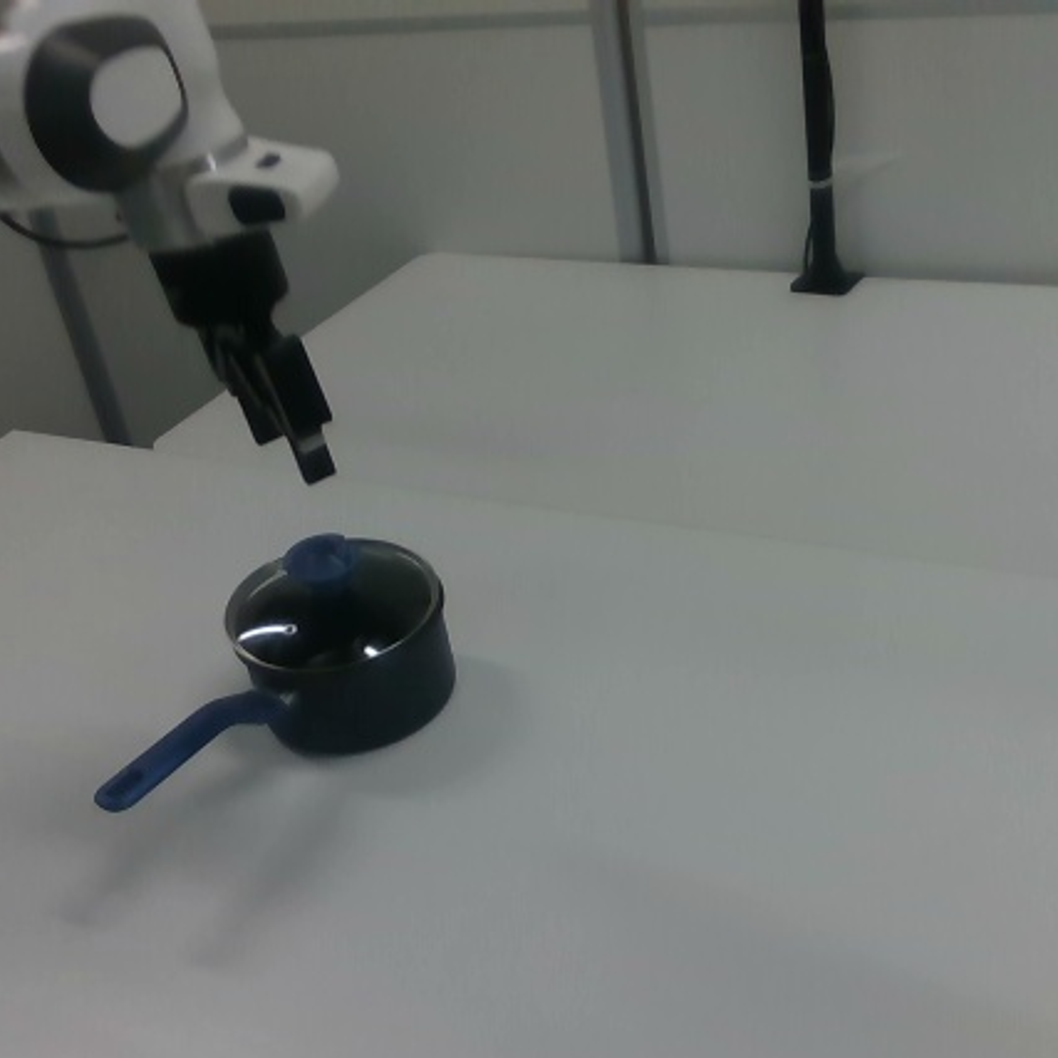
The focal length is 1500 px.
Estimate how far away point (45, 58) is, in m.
0.763
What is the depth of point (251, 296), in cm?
92.8
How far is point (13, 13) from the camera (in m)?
0.789
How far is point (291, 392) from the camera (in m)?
0.929
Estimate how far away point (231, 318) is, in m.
0.929
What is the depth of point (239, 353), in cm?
95.8
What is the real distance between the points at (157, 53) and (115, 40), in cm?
2.8
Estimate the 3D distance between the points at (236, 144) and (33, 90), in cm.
15.1
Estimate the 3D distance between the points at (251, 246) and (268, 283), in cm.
2.6
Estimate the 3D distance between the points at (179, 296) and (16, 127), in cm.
17.3
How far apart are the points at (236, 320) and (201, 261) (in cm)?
4.2
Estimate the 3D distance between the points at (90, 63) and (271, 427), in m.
0.323
